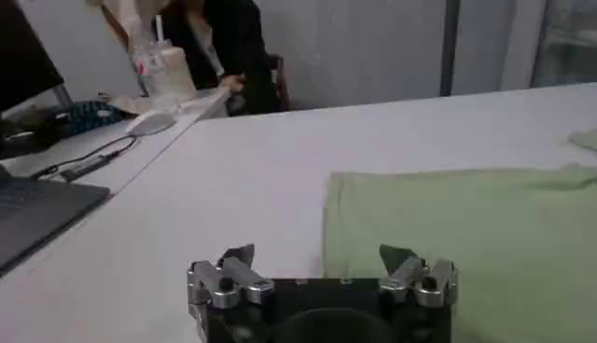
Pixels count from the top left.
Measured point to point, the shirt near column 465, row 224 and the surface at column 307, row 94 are 1.719 m apart.
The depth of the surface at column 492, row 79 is 1.729 m.
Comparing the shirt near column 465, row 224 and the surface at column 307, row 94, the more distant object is the surface at column 307, row 94.
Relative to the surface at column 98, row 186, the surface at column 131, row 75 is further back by 1.542 m.
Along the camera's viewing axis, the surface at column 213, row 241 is 0.340 m out.
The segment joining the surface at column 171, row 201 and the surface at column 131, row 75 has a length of 1.970 m.
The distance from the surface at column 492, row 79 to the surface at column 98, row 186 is 1.968 m.
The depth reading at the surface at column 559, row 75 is 1.225 m.
